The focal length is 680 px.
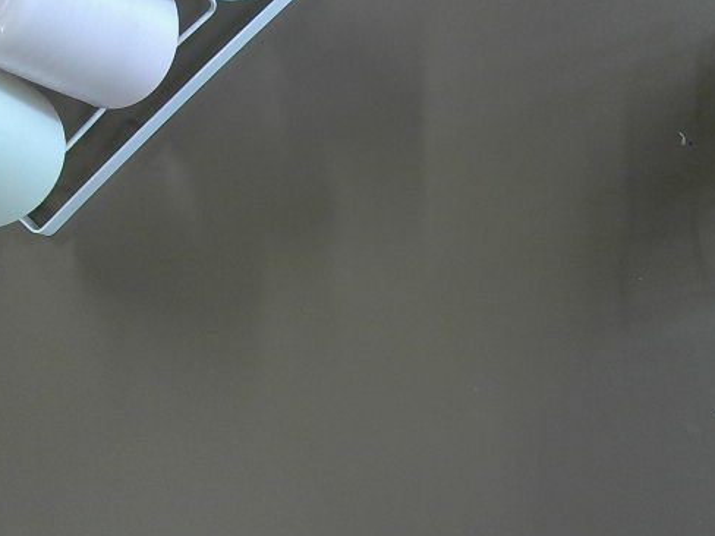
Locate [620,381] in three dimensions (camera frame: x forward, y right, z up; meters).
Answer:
(0.394, 0.154, -0.067)

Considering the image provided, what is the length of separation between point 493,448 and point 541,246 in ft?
0.40

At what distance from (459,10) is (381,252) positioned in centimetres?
15.6

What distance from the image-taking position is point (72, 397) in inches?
15.98

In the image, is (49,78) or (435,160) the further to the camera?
(435,160)

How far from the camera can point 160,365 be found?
40.5 centimetres

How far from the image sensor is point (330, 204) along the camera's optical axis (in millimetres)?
409

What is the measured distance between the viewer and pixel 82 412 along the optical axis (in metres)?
0.41

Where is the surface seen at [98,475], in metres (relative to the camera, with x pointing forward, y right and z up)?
(0.402, -0.150, -0.121)

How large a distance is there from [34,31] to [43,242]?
17.3 cm

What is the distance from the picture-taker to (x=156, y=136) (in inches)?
16.39

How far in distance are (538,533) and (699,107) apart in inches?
10.68

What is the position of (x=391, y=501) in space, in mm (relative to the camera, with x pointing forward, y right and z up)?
(394, 20, -136)

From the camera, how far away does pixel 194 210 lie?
412 millimetres

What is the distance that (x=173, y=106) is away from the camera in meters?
0.41

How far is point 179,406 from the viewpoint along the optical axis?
40.3 cm

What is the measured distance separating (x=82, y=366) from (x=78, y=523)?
0.296 feet

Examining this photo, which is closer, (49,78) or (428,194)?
(49,78)

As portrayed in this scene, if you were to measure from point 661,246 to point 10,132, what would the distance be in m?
0.35

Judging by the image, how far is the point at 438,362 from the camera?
1.309 ft

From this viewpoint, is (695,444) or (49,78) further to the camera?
(695,444)
